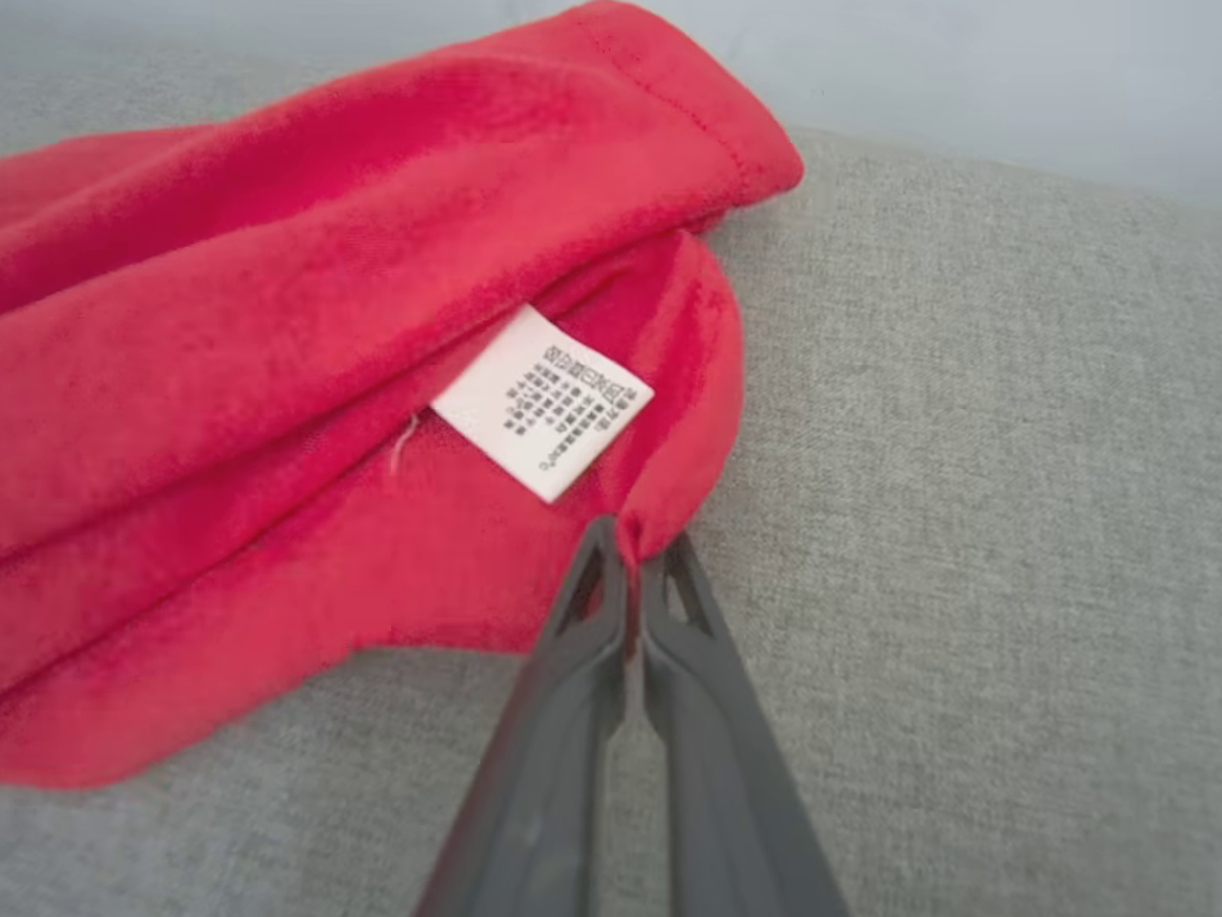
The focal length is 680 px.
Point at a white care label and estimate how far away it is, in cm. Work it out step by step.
Position in the image: (543, 400)
Edges: (488, 457), (590, 348)
Size in the image = √((590 - 488)² + (457 - 348)²) = 149 px
True size ≈ 2.7 cm
Depth = focal length · true size / size in the image = 680 · 2.7 / 149 = 12.3 cm
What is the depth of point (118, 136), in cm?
14.1
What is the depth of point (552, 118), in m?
0.138
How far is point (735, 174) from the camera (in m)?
0.142
